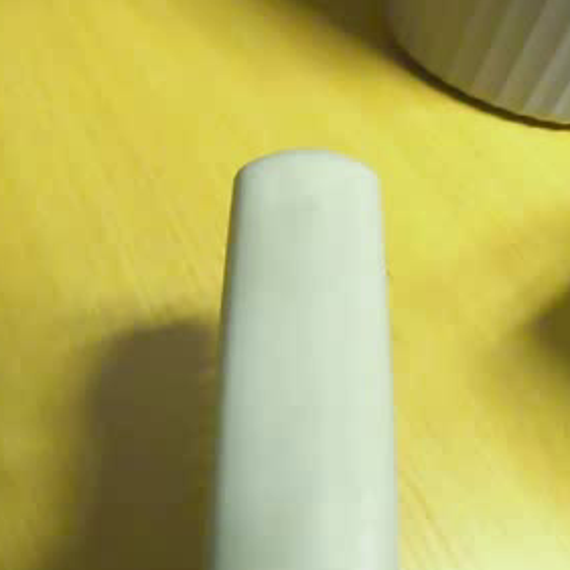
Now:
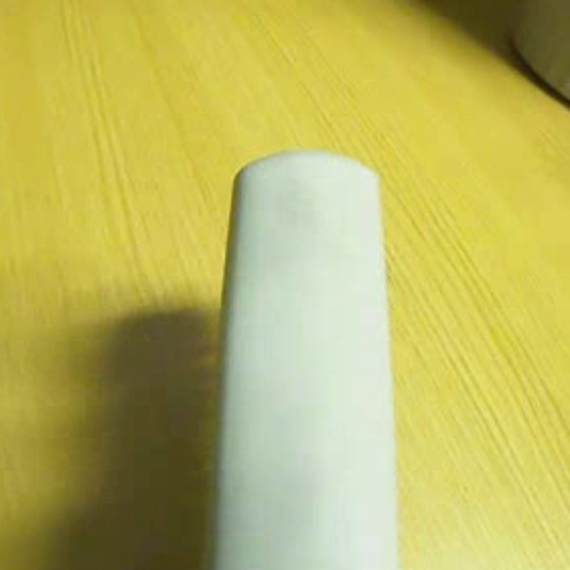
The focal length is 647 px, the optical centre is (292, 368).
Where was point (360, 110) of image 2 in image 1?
[209, 146]
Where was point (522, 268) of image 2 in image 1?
[413, 307]
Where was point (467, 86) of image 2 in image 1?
[337, 88]
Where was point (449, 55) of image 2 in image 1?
[315, 54]
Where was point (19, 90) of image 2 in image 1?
out of view
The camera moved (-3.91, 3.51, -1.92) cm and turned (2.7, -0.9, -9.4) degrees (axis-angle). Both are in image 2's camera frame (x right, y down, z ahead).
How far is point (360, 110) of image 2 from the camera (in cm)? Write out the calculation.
In image 1: (209, 146)
Lens distortion: too large to triangulate
Estimated depth ≈ 24.1 cm
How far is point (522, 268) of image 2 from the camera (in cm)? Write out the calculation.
In image 1: (413, 307)
Lens distortion: too large to triangulate
Estimated depth ≈ 22.0 cm
